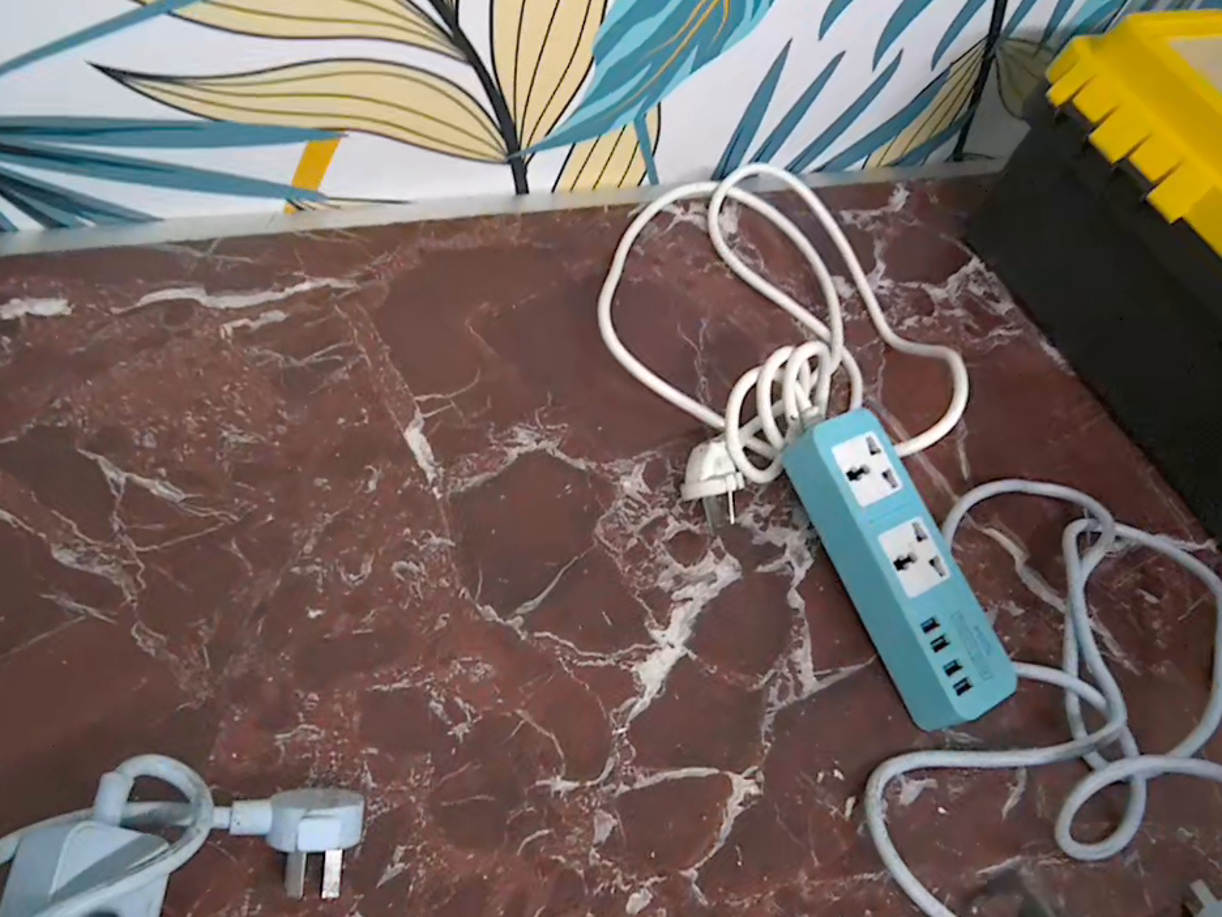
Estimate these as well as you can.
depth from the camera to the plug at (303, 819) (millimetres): 332
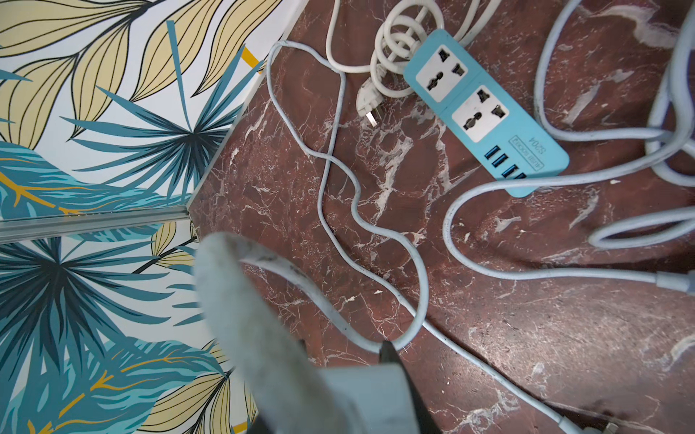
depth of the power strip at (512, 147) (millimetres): 214
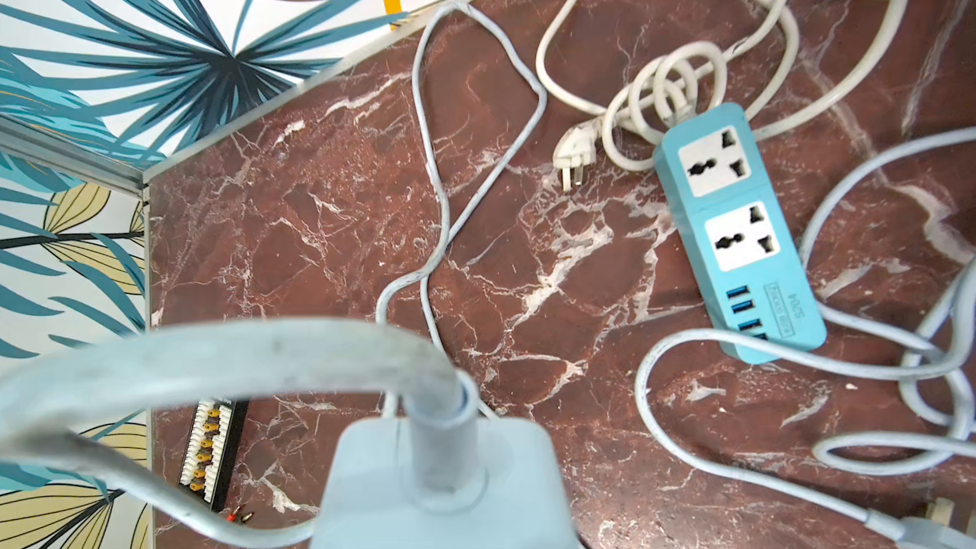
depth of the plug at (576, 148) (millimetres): 311
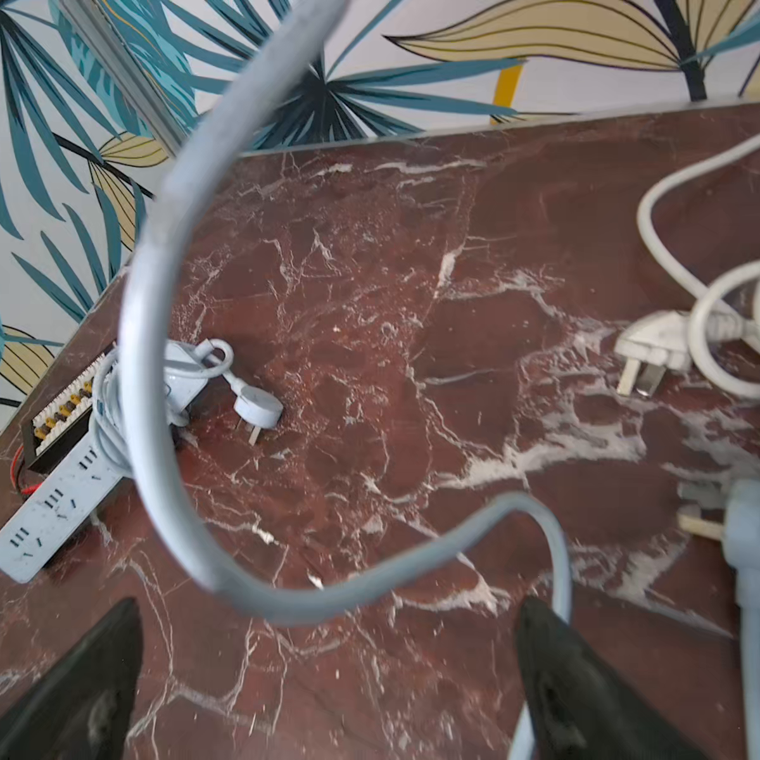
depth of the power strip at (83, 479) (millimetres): 356
